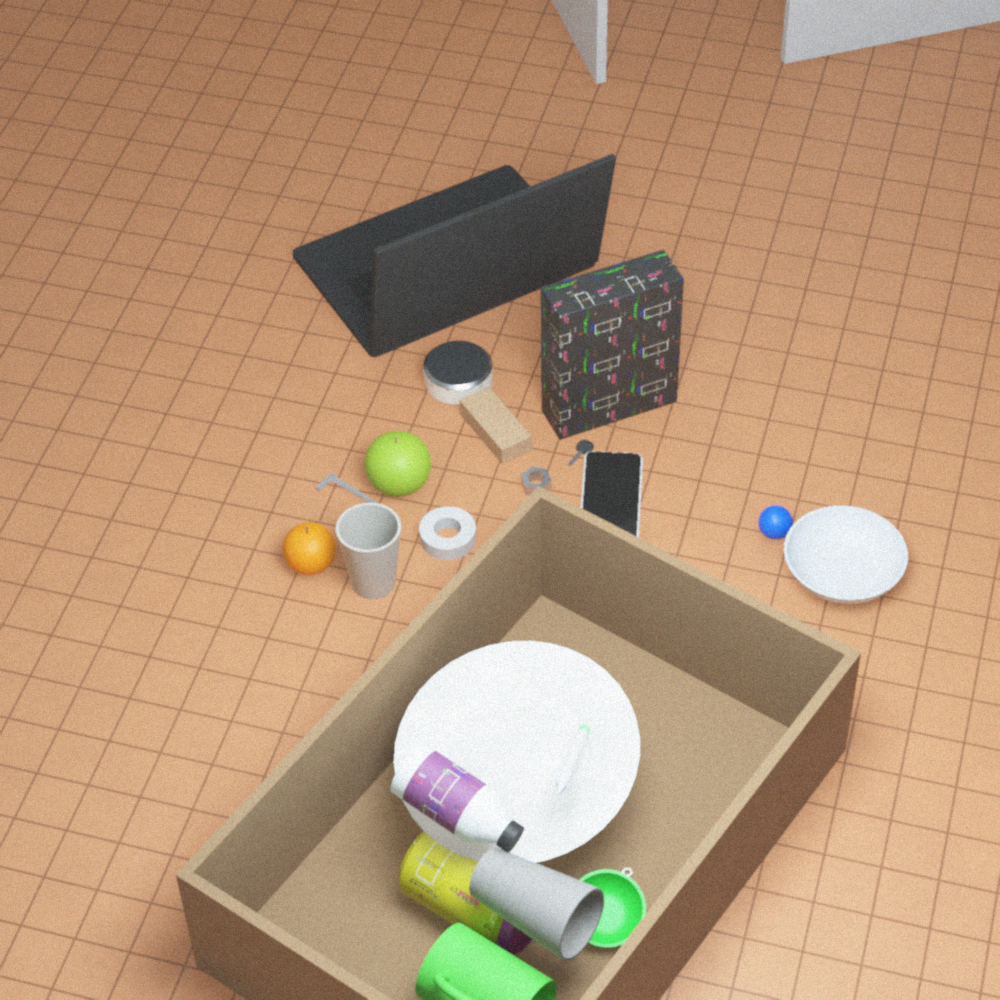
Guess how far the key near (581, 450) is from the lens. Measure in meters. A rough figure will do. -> 2.8
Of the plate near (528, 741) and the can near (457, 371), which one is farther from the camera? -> can
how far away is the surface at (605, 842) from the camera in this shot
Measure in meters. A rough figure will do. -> 2.4
